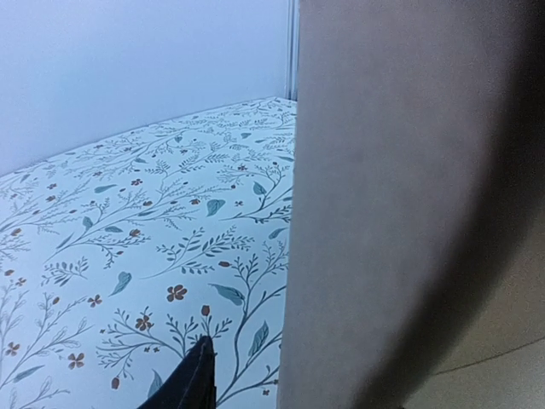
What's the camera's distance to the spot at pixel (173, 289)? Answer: Somewhere near 211 millimeters.
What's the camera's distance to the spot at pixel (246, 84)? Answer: Somewhere near 693 millimeters.
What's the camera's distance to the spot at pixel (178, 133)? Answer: Somewhere near 509 millimeters.
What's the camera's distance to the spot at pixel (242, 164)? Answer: Somewhere near 399 millimeters.
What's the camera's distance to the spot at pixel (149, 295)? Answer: Somewhere near 204 millimeters.
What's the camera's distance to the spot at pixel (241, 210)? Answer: Somewhere near 306 millimeters.
